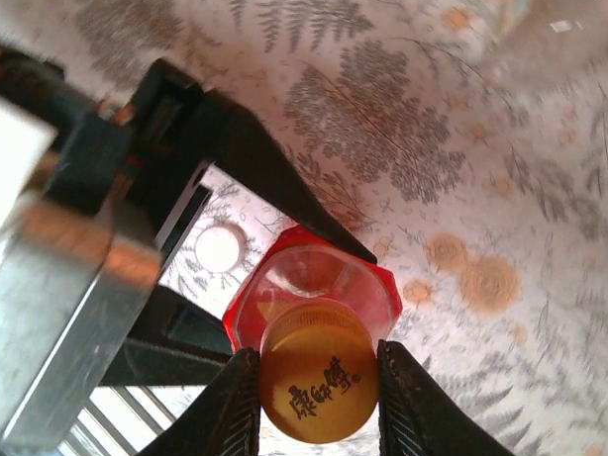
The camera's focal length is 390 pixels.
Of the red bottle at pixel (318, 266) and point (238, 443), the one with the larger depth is the red bottle at pixel (318, 266).
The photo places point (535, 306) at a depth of 12 inches.
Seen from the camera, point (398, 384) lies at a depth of 3 inches.
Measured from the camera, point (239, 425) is 3 inches away.
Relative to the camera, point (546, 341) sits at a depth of 12 inches.
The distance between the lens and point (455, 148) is 12 inches.
